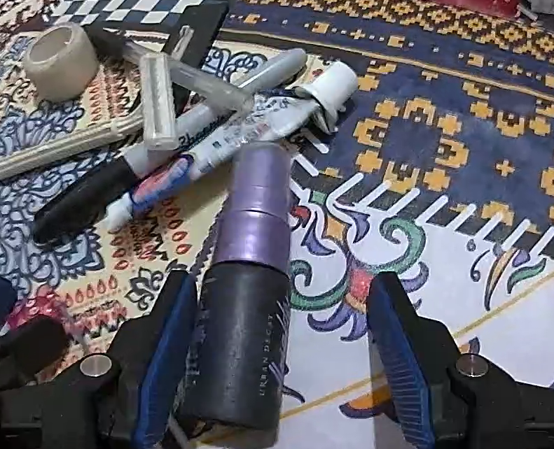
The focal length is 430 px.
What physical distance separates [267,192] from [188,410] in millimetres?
67

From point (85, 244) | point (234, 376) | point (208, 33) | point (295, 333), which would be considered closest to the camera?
point (234, 376)

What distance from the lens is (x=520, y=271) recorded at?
0.399 ft

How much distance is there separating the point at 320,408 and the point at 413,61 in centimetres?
13.8

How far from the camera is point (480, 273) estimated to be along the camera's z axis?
12.5 centimetres

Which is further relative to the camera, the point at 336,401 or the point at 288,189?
the point at 288,189

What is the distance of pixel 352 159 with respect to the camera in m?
0.15

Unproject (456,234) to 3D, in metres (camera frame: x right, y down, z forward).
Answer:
(0.058, 0.004, 0.132)

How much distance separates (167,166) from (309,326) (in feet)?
0.25

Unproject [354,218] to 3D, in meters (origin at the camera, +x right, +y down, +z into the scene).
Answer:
(0.026, -0.002, 0.141)

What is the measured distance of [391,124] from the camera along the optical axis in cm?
15.4

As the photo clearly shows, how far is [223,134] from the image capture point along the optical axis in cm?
15.2

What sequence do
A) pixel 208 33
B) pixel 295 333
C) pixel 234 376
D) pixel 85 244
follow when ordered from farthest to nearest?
pixel 208 33 > pixel 85 244 > pixel 295 333 > pixel 234 376

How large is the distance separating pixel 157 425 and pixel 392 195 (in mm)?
103

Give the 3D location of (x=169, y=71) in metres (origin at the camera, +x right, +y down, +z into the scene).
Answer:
(-0.043, -0.060, 0.159)

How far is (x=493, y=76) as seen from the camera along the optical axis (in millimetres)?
155

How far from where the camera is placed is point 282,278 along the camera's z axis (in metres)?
0.12

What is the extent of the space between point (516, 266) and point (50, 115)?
0.22 meters

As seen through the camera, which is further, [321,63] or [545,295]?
[321,63]

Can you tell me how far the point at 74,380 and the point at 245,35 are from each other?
16.9cm

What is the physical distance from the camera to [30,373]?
11.4 centimetres

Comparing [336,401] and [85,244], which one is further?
[85,244]

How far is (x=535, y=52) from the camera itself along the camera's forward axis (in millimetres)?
158
